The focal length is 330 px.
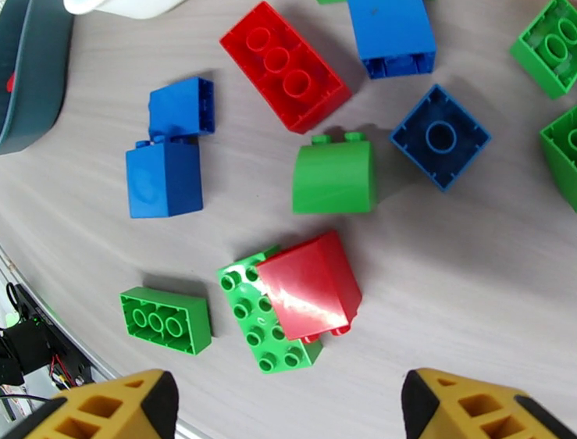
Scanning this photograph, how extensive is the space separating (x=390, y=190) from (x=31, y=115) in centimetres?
28.8

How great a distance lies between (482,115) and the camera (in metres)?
0.124

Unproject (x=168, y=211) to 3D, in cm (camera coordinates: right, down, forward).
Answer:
(-6.0, -0.4, 15.8)

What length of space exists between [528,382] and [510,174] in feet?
0.383

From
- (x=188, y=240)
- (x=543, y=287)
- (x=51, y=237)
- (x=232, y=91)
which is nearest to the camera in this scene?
(x=543, y=287)

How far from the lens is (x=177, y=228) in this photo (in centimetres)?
19.6

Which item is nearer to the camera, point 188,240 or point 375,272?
point 375,272

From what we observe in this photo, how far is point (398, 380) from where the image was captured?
0.156 meters

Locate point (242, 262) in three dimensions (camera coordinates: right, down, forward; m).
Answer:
(-0.022, 0.021, 0.159)

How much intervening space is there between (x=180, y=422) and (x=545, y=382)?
10.97 inches

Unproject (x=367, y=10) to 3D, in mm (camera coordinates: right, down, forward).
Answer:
(31, -84, 108)

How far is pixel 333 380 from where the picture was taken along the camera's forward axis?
170 mm

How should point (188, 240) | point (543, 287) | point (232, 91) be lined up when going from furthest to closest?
point (188, 240) → point (232, 91) → point (543, 287)

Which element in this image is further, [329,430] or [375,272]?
[329,430]

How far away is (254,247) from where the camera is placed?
177 millimetres

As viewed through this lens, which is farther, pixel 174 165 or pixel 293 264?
pixel 174 165

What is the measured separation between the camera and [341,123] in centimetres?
15.0

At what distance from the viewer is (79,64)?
0.223 metres

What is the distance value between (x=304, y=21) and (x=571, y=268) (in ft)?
0.616

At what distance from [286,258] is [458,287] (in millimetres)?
84

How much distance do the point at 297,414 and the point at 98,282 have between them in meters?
0.191

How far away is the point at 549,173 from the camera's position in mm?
114

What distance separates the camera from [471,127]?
0.113m
